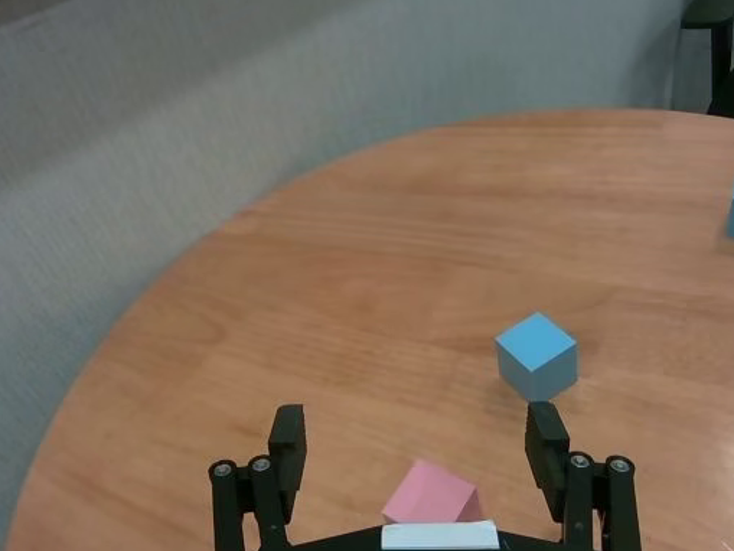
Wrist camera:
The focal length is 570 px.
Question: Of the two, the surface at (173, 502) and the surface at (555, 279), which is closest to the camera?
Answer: It's the surface at (173, 502).

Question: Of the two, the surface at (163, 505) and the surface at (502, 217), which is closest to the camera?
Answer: It's the surface at (163, 505).

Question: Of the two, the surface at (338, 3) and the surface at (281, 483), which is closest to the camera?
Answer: It's the surface at (281, 483).

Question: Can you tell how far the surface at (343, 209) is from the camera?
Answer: The depth is 19.3in.

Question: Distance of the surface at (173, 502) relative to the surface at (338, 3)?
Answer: About 18.2in apart.

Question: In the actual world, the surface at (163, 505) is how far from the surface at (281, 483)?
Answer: My estimate is 7.9in.

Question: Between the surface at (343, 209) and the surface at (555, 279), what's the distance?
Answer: Approximately 7.9in.

